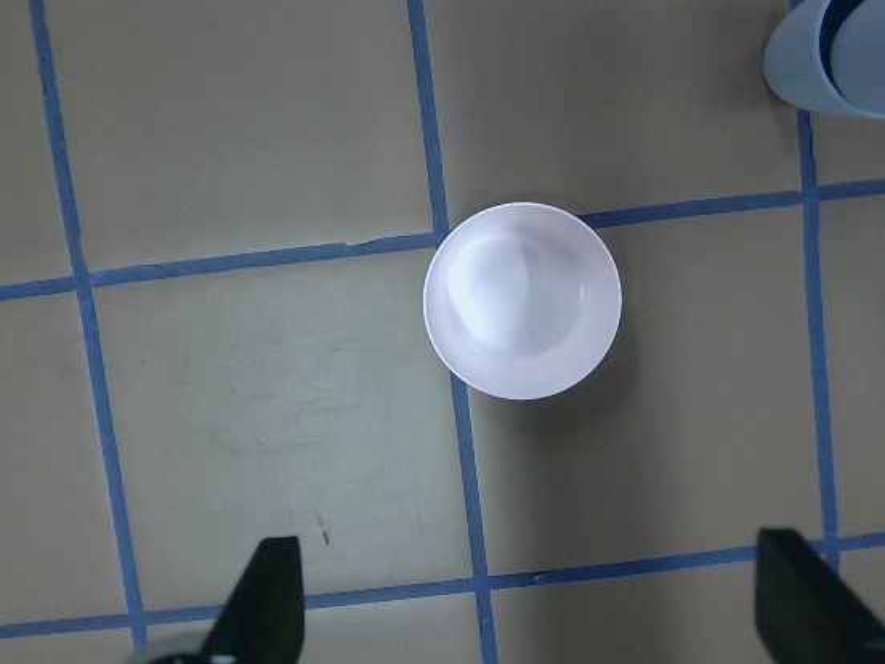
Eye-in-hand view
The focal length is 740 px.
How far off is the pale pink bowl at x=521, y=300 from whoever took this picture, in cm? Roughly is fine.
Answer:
The range from the camera to the pale pink bowl at x=521, y=300 is 49 centimetres.
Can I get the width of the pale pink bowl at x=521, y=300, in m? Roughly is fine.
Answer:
The breadth of the pale pink bowl at x=521, y=300 is about 0.12 metres.
